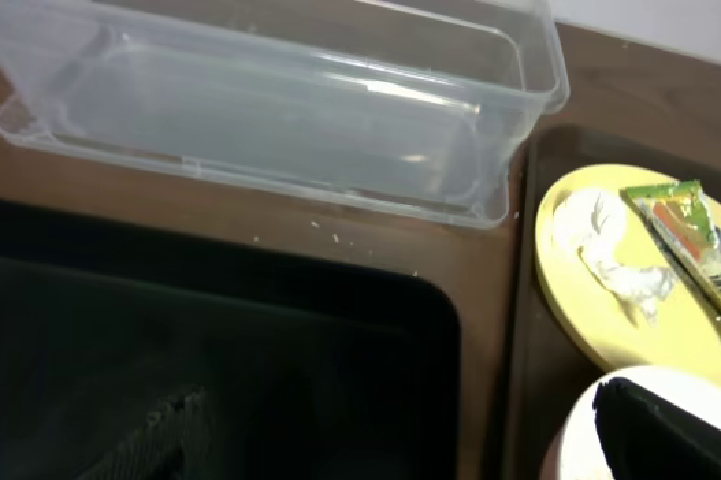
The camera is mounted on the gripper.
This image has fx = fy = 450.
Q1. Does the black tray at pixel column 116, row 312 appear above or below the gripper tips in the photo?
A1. above

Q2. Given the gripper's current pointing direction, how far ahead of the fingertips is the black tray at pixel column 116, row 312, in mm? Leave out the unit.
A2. 112

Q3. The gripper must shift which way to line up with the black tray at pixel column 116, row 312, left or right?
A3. left

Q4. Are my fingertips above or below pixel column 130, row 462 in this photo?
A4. above

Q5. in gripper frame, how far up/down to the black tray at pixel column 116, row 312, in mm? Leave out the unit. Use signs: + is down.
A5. 54

